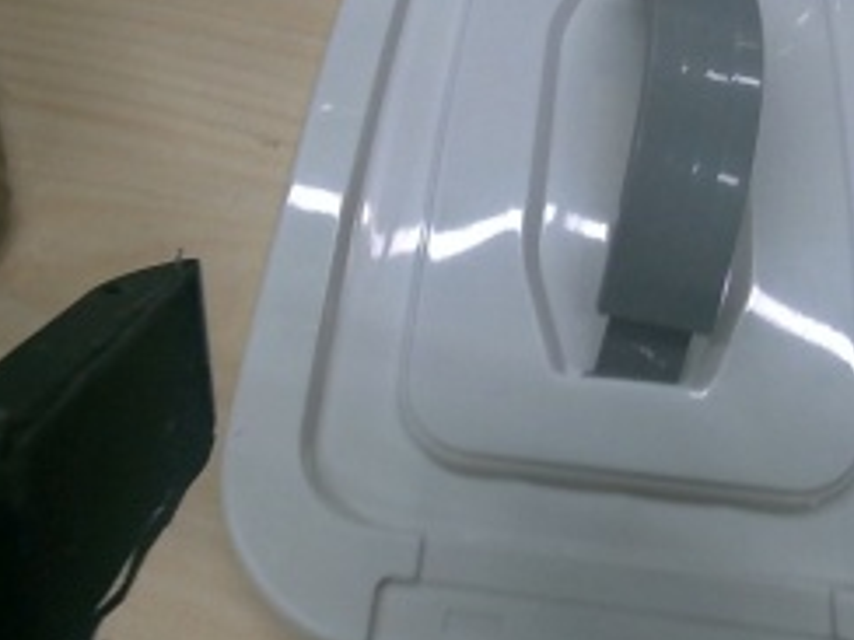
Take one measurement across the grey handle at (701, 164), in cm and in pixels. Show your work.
Physical span ≈ 2.4 cm
Edge pixels: (629, 159), (751, 168)
Span in the image = √((751 - 629)² + (168 - 159)²) = 122 px
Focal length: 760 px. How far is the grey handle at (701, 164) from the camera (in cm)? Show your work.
Distance from the camera = focal length · physical span / span in the image = 760 · 2.4 / 122 = 15.0 cm
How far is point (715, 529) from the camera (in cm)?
15.2
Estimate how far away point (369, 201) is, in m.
0.196
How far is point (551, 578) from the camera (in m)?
0.147
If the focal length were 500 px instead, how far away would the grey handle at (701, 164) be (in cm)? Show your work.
Distance from the camera = focal length · physical span / span in the image = 500 · 2.4 / 122 = 9.8 cm
